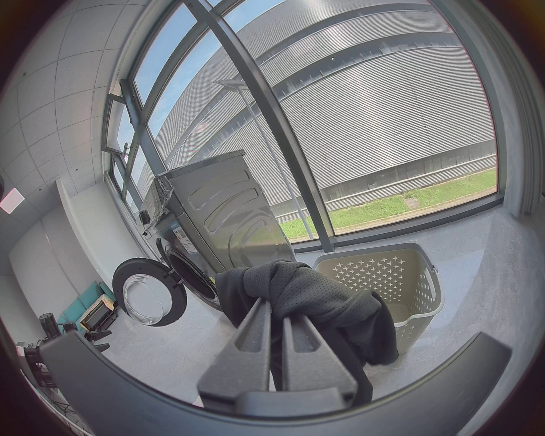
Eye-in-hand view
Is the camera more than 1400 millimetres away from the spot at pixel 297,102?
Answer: No
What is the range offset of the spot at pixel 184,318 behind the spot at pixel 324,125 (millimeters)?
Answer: 252
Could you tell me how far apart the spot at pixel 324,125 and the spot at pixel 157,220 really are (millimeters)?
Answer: 946
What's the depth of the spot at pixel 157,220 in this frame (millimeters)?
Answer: 401
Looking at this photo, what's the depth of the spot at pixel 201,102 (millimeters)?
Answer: 938
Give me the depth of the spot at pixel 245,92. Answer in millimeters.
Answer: 777
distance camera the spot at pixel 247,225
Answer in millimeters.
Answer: 541
